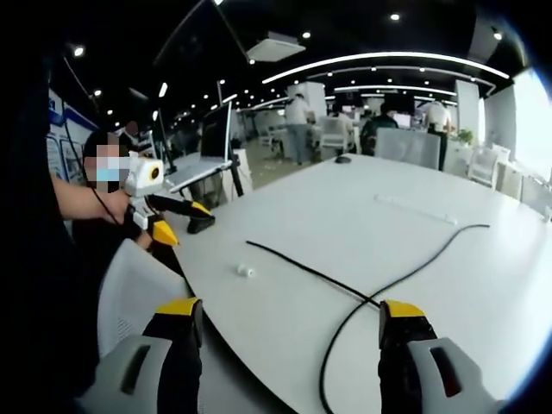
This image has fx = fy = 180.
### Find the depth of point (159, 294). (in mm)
256 millimetres.

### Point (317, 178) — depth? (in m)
0.800 metres.

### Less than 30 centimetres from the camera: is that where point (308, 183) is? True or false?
False.

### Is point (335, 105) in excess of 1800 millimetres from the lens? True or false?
True.

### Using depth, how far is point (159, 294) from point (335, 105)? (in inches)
147.1 inches.

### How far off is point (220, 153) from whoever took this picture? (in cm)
66.6 centimetres.

